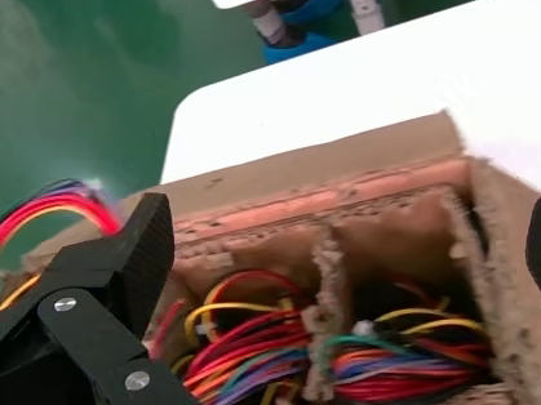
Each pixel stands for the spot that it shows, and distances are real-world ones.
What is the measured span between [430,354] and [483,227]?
65 millimetres

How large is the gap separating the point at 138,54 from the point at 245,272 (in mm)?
2655

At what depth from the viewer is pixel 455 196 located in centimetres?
25.8

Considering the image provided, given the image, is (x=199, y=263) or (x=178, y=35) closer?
(x=199, y=263)

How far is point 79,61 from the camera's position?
9.635ft

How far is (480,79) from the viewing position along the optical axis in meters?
0.69

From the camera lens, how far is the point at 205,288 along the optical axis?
313 millimetres

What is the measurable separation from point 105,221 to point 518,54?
23.32 inches

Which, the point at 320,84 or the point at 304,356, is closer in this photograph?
the point at 304,356

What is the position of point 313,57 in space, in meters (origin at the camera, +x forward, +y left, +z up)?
(0.841, -0.065, 0.220)

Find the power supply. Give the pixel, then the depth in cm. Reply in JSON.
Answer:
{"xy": [283, 364], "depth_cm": 23.6}

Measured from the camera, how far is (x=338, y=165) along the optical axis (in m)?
0.30

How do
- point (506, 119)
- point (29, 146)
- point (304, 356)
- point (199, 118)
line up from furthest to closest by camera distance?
point (29, 146) > point (199, 118) > point (506, 119) > point (304, 356)

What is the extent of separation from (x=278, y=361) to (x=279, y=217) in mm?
80

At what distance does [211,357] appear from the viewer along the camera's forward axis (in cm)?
24.0

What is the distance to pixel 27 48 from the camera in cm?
325.1

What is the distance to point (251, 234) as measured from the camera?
0.965 feet

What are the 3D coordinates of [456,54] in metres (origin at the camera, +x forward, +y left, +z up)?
(0.732, -0.251, 0.199)

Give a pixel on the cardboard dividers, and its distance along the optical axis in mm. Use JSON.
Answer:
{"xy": [328, 281], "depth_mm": 259}
